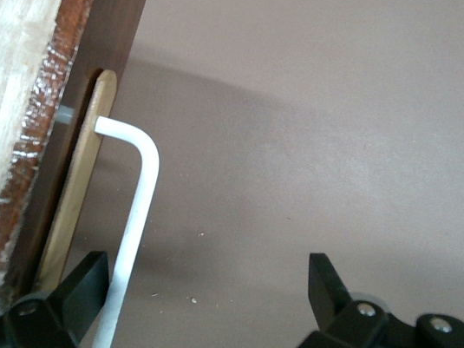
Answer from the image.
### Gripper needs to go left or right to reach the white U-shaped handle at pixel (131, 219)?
left

